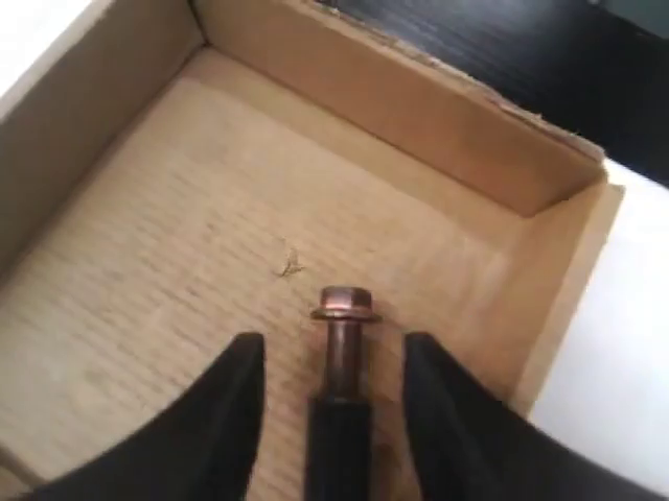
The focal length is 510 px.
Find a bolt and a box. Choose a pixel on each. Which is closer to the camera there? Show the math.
Bolt: pixel (345, 308), depth ≈ 14.7 cm
Box: pixel (193, 183), depth ≈ 18.0 cm
Comparison: 14.7 < 18.0
Answer: bolt
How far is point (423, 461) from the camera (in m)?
0.102
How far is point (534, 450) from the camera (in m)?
0.072
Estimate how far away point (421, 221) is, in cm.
17.7
